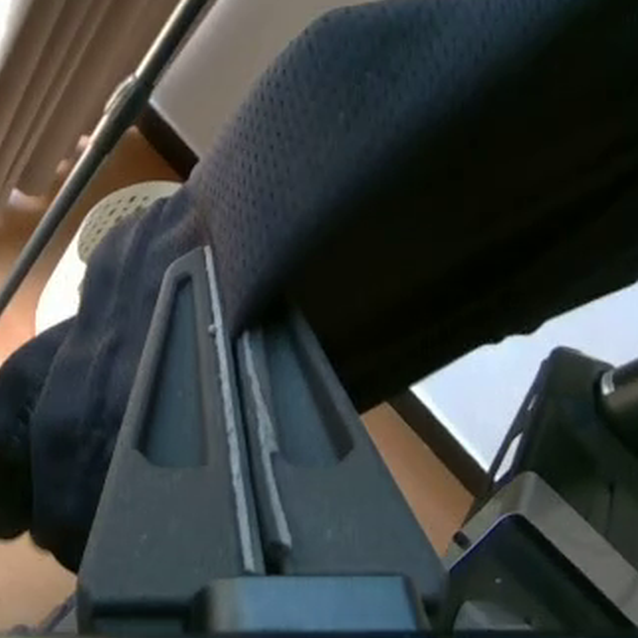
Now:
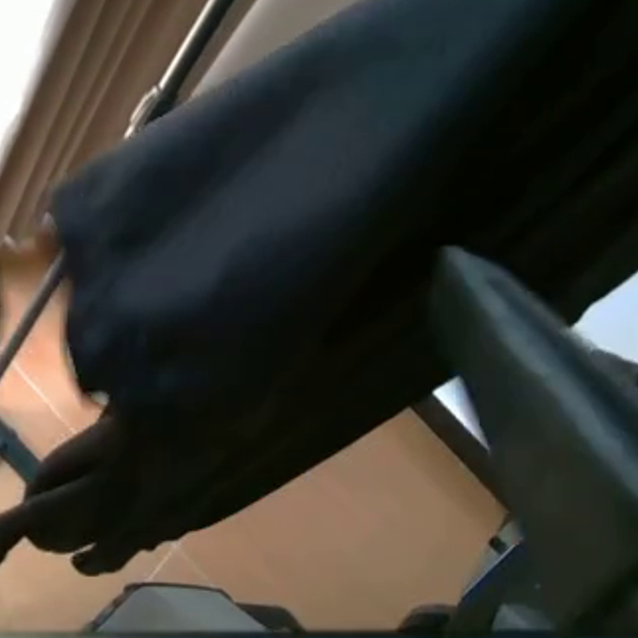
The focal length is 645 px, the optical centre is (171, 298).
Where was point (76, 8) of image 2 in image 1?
out of view
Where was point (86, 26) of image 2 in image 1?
[54, 6]
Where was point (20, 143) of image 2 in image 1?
out of view
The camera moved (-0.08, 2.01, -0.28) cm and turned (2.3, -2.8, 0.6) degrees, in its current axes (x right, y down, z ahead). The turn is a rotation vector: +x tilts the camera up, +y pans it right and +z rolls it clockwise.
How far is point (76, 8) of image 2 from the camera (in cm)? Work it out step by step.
Same point in image 1: out of view, so can't triangulate
Depth by eye ≈ 87.7 cm
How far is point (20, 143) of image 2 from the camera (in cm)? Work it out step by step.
Same point in image 1: out of view, so can't triangulate
Depth by eye ≈ 110.1 cm
